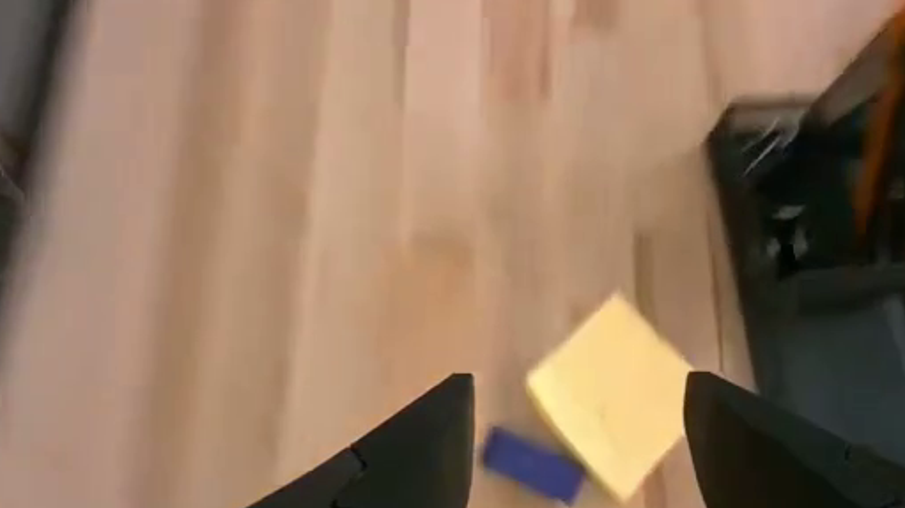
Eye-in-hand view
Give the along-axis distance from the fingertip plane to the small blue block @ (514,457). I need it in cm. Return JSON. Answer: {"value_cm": 13.8}
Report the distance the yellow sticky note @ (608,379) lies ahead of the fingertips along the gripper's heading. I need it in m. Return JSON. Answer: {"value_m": 0.168}
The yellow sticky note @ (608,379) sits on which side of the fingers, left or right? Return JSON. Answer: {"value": "right"}
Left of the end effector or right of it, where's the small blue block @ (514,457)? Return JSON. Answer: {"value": "left"}
